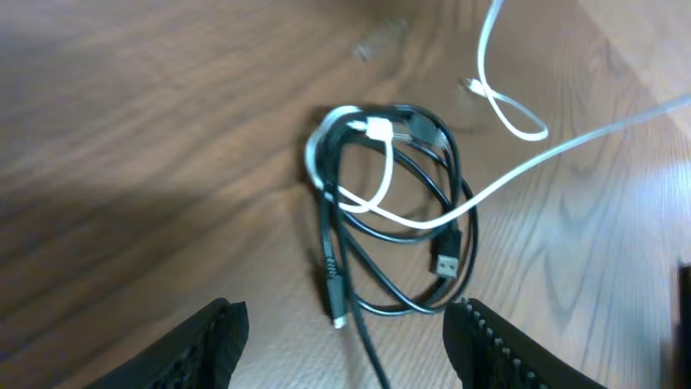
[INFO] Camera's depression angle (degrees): 54
